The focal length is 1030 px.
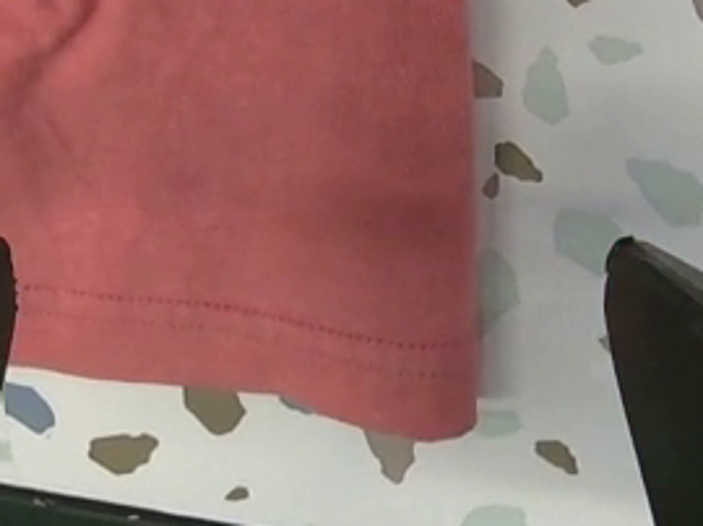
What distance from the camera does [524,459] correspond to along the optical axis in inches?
8.74

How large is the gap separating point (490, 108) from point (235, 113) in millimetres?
50

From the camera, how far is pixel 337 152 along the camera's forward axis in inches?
7.82

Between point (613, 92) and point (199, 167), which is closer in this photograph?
point (613, 92)

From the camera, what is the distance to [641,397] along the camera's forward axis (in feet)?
0.456

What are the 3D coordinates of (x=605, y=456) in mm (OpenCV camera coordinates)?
(52, 39, 217)

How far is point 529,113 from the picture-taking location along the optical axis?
0.189 metres

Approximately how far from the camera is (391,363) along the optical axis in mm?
202

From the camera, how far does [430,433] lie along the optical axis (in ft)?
0.677

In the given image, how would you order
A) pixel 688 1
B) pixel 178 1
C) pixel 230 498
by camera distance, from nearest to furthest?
pixel 688 1 < pixel 178 1 < pixel 230 498

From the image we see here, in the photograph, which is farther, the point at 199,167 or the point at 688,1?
the point at 199,167

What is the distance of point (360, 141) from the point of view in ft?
0.645

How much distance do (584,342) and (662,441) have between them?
7.6 centimetres

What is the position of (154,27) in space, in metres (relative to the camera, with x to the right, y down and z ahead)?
(-0.039, -0.047, 0.199)

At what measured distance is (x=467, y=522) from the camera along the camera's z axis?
233 millimetres

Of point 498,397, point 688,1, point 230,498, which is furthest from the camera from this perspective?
point 230,498

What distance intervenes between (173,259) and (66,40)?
0.050m

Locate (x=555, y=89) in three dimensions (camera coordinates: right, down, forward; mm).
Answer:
(37, -32, 185)

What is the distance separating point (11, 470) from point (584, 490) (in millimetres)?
140

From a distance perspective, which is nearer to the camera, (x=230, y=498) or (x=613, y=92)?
(x=613, y=92)

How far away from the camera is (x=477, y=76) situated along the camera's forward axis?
0.188m

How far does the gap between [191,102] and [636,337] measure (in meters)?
0.103
